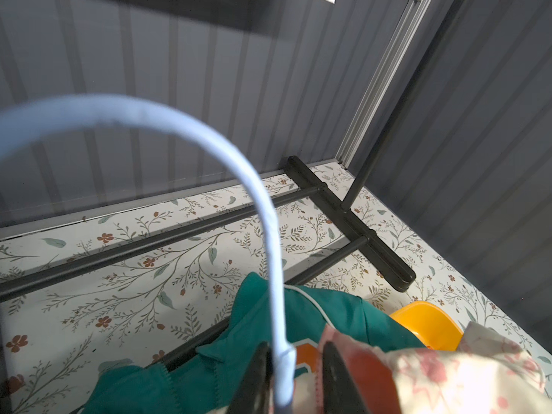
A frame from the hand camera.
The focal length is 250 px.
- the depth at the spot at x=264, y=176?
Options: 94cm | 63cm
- 63cm
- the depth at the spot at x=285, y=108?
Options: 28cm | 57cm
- 57cm
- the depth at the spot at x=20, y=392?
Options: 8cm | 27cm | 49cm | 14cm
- 27cm
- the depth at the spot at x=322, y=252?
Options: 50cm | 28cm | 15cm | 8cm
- 50cm
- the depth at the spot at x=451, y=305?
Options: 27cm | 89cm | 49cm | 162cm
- 49cm
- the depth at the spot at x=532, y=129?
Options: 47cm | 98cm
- 47cm
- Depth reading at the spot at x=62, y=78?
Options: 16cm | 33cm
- 33cm
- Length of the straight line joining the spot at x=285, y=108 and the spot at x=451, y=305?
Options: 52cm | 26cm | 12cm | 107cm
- 52cm
